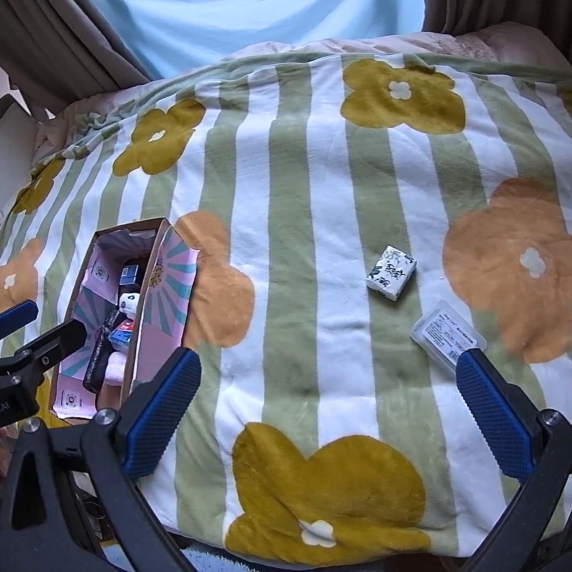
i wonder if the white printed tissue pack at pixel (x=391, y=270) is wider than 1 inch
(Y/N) Y
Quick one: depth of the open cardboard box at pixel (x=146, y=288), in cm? 34.5 centimetres
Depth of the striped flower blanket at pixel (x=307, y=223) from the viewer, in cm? 47.1 centimetres
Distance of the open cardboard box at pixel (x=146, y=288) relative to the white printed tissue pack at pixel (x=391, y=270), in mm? 327 millimetres
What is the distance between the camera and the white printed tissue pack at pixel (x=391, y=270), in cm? 40.1 centimetres
